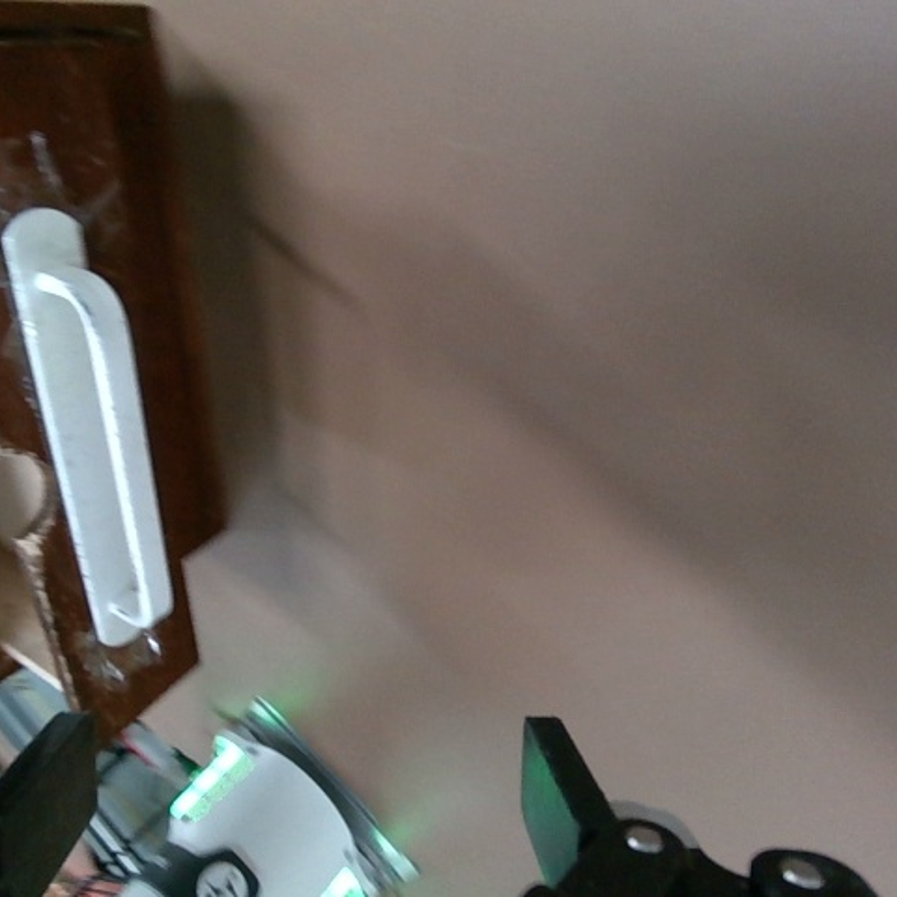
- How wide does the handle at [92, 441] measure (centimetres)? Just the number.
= 4.3
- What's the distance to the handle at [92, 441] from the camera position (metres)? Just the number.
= 0.315
